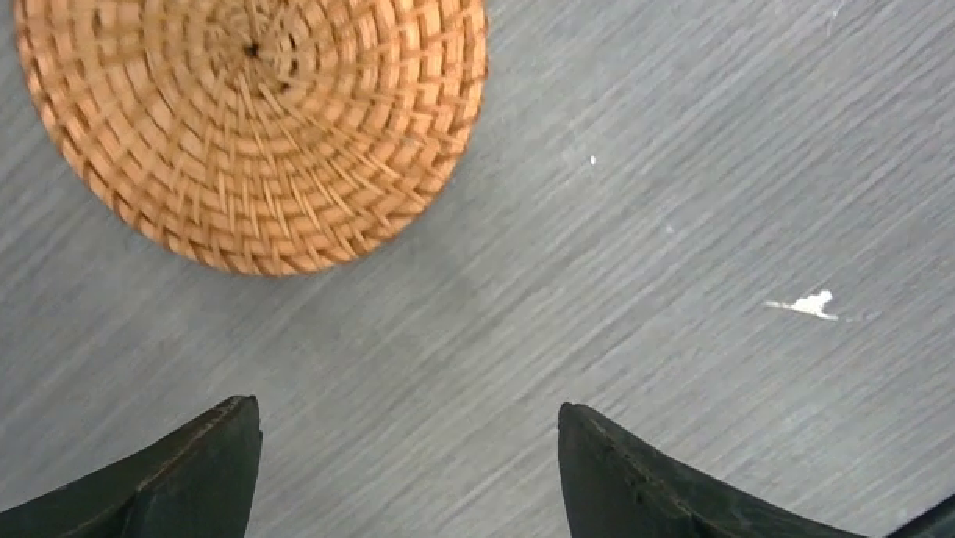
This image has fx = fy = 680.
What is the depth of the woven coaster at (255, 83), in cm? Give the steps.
Real size ≈ 10.5 cm
Edge pixels: (39, 114), (477, 114)
Size in the image = 477 − 39 = 438 px
Distance = focal length × real size / size in the image = 680 × 10.5 / 438 = 16.3 cm
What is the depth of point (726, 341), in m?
0.201
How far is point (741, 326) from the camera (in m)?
0.200
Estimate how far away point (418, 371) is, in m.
0.198
